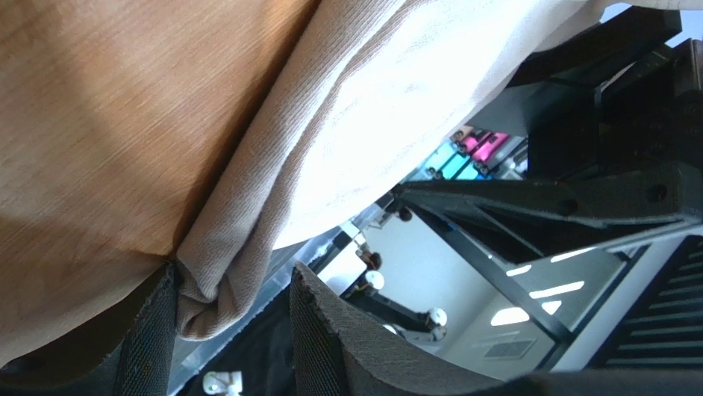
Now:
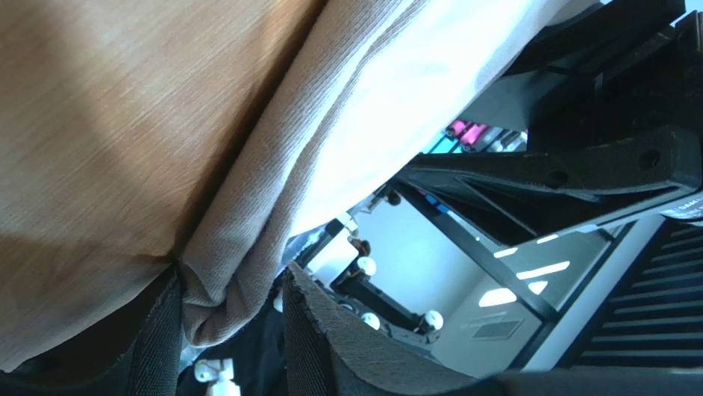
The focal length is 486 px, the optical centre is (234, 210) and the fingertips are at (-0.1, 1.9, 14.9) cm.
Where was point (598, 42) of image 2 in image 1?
[598, 58]
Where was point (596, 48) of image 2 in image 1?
[596, 62]
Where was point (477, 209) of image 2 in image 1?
[487, 230]
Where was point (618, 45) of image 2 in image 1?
[617, 60]
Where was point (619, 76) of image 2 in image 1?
[619, 94]
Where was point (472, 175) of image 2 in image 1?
[484, 200]
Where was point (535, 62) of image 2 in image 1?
[539, 74]
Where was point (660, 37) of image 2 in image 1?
[657, 56]
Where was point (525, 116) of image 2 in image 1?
[526, 124]
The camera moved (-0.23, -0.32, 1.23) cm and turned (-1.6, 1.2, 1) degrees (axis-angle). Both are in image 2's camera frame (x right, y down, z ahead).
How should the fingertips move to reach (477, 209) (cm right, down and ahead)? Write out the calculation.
In image 1: (487, 230)
Lens distortion: small
Without the rotation = (487, 230) rotated by (1.6, -1.2, -1) degrees = (474, 212)
Parallax in x = 474 - 477 = -3 px, too small to triangulate
Depth by eye: about 25.9 cm
Right of the camera = (x - centre x) * depth / focal length = (477 - 234) * 25.9 / 486 = 12.9 cm
Down from the camera = (y - centre y) * depth / focal length = (209 - 210) * 25.9 / 486 = -0.1 cm
Offset = (right, down, depth) - fingertips = (12.9, -0.1, 25.9) - (-0.1, 1.9, 14.9) = (13.0, -2.0, 11.0) cm
Between the fingers? no
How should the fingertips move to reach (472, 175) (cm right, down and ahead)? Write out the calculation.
In image 1: (484, 200)
Lens distortion: small
Without the rotation = (484, 200) rotated by (1.6, -1.2, -1) degrees = (471, 182)
Parallax in y = 182 - 175 = 7 px, too small to triangulate
Depth by eye: about 22.8 cm
Right of the camera = (x - centre x) * depth / focal length = (472 - 234) * 22.8 / 486 = 11.2 cm
Down from the camera = (y - centre y) * depth / focal length = (175 - 210) * 22.8 / 486 = -1.6 cm
Offset = (right, down, depth) - fingertips = (11.2, -1.6, 22.8) - (-0.1, 1.9, 14.9) = (11.3, -3.5, 7.9) cm
Between the fingers? no
